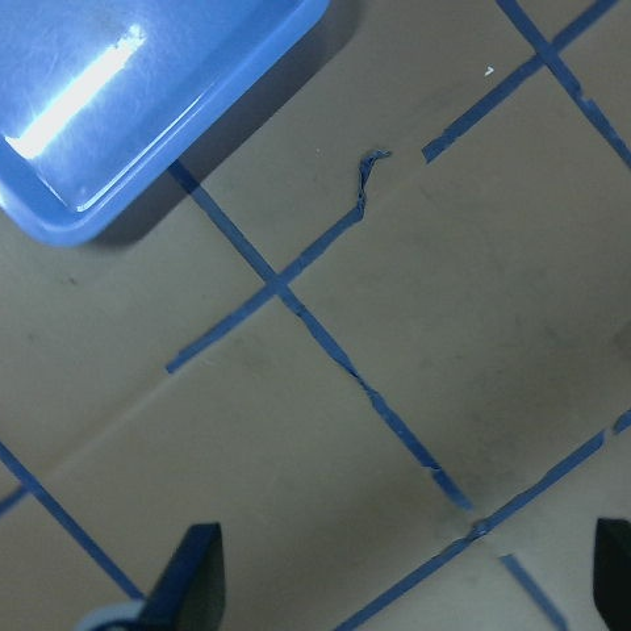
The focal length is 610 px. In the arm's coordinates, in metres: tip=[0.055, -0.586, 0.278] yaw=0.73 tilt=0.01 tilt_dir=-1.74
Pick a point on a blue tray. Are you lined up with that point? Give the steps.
Blue tray: pixel (70, 99)
Going straight down, the gripper lands at: (380, 359)
Gap right in the image ≈ -0.206 m
Gap up in the image ≈ 0.183 m
Image right, in the arm's axes = (cos(yaw), sin(yaw)) = (cos(0.73), sin(0.73)) = (0.745, 0.667)
Image up, in the arm's axes = (-sin(yaw), cos(yaw)) = (-0.667, 0.745)
Move = gap right · image right + gap up · image up = -0.206 · (0.745, 0.667) + 0.183 · (-0.667, 0.745) = (-0.276, -0.001) m
Goal = tip + move = (0.055, -0.586) + (-0.276, -0.001) = (-0.221, -0.587) m
Length of the move = √((-0.276)² + (-0.001)²) = 0.276 m
Lined up (within 0.02 m)? 0.276 ≥ 0.02, so no
